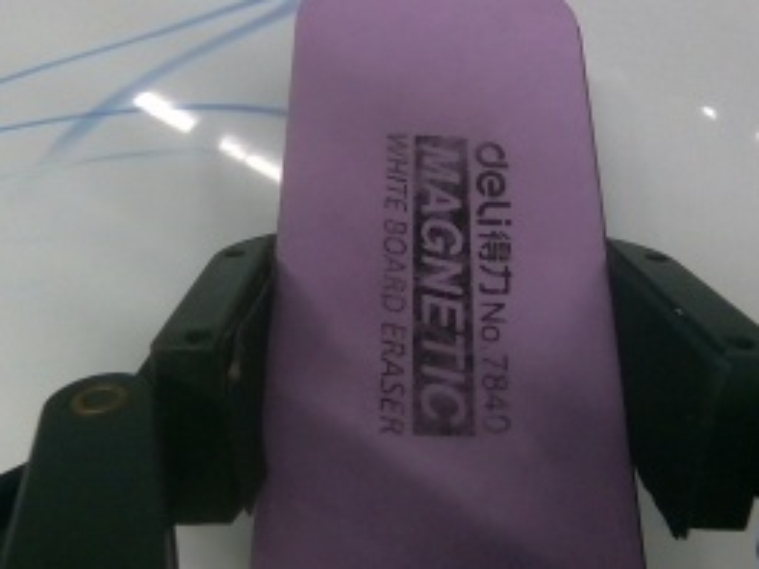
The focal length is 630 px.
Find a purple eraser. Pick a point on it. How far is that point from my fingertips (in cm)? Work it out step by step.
Where the fingertips would meet: pixel (423, 290), depth ≈ 11.2 cm
Purple eraser: pixel (448, 492), depth ≈ 7.4 cm
Ahead = object depth - fingertip depth = 7.4 - 11.2 = -3.8 cm
Right of the fingertips ≈ 0.0 cm
Down from the fingertips ≈ 2.2 cm
Total distance = √(ahead² + right² + down²) = √((-3.8)² + 0.0² + 2.2²) = 4.4 cm
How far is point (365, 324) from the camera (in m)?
0.080
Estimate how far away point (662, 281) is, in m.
0.078
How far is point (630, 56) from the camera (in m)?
0.143
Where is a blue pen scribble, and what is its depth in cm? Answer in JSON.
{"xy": [269, 7], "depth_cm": 14.5}
